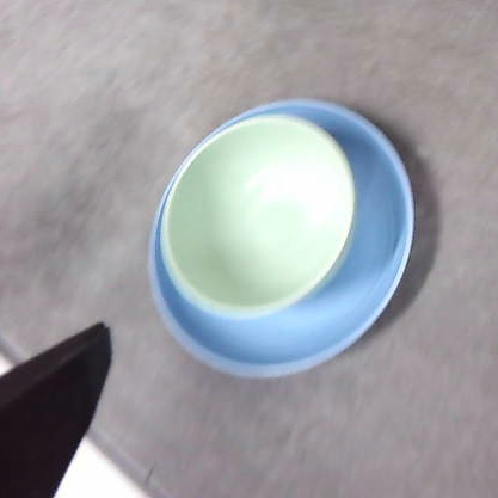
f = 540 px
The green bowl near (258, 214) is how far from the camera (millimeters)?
395
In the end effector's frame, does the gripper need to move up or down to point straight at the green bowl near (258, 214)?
down
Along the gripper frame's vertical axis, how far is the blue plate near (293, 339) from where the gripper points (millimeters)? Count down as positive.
137
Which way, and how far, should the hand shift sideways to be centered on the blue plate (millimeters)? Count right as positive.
-10
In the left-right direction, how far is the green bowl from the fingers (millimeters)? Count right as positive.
-36
